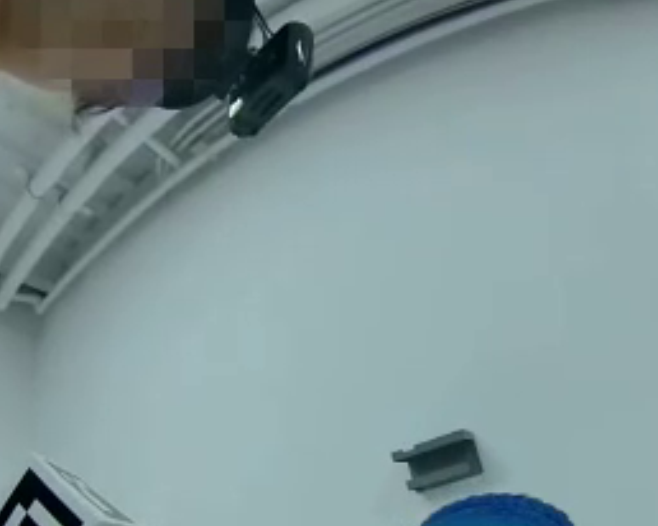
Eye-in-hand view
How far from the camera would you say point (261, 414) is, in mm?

1137 mm

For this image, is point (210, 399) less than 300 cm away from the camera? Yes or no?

Yes

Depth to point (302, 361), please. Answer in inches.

44.7 in

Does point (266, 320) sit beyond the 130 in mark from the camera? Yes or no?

No

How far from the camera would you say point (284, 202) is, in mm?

1508 mm

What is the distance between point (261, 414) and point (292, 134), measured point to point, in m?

1.106 m

